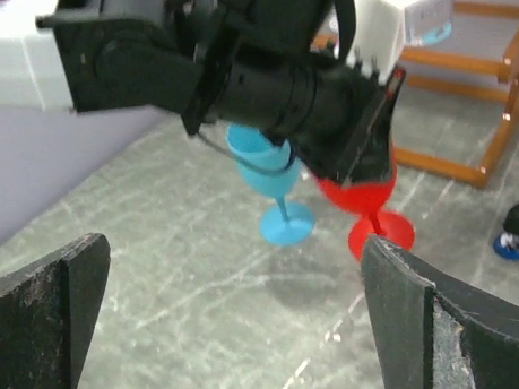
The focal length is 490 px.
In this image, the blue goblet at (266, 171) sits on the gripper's right.
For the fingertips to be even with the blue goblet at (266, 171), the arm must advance 28.2cm.
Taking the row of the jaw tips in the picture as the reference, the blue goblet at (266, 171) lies above it.
